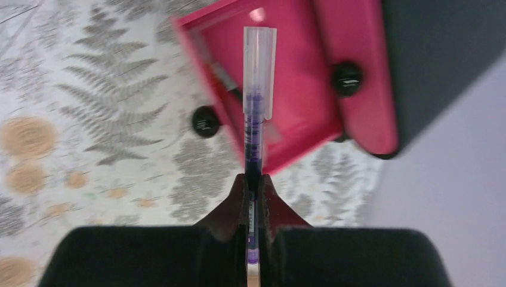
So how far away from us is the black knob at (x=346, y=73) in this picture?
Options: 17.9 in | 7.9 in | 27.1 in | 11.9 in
7.9 in
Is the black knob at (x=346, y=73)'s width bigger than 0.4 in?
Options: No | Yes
Yes
